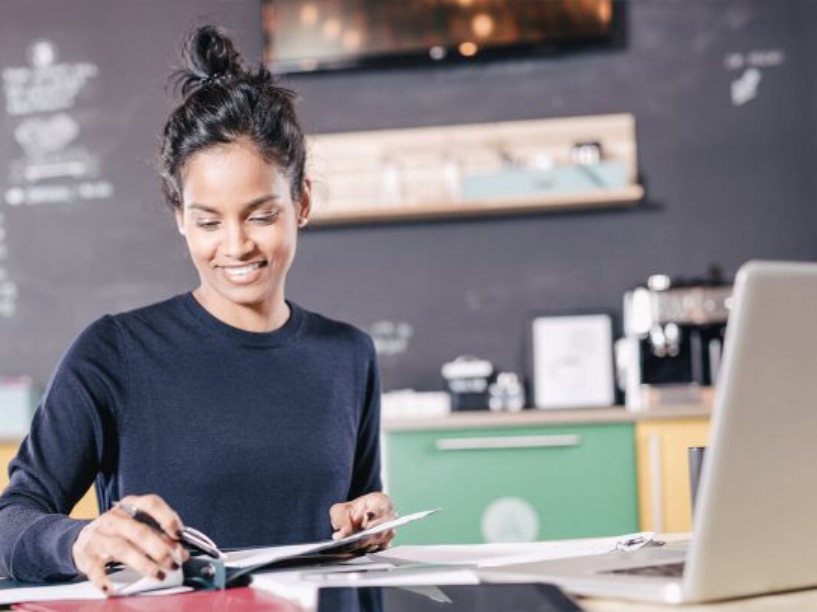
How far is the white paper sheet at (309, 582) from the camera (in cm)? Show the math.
Edges: (253, 587), (479, 581)
Physical size ≈ 20.0 cm
Size in pixels = √((479 − 253)² + (587 − 581)²) = 226 px
Focal length ≈ 1180 px
Depth = focal length × physical size ÷ size in pixels = 1180 × 20.0 ÷ 226 = 104.4 cm
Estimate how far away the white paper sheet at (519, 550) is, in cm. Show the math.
Edges: (382, 557), (655, 541)
Physical size ≈ 30.6 cm
Size in pixels = √((655 − 382)² + (557 − 541)²) = 273 px
Depth = focal length × physical size ÷ size in pixels = 1180 × 30.6 ÷ 273 = 132.3 cm
